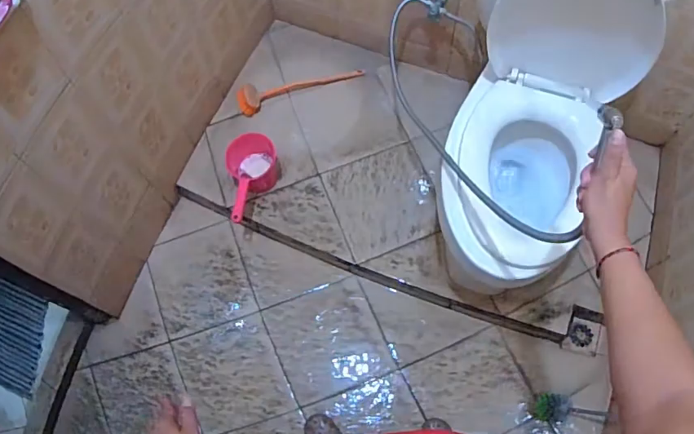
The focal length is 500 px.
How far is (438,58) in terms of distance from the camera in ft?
5.008

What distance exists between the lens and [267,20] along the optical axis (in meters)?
1.651

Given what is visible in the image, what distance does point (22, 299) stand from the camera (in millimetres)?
1395

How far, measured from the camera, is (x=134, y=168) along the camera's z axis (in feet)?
4.154

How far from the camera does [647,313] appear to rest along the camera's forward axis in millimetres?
413

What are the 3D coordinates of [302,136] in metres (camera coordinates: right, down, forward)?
(-0.141, -0.245, 1.550)

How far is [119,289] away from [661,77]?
176.1 centimetres

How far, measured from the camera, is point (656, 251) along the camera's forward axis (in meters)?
1.301

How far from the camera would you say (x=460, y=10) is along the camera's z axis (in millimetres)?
1286

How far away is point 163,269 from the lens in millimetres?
1470

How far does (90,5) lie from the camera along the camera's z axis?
0.858 metres

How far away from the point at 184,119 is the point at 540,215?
101.5 centimetres

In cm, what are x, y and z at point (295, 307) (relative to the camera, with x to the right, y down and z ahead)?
(-15.3, 26.3, 143.3)

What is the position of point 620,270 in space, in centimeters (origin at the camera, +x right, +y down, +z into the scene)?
(27.7, 6.4, 46.3)
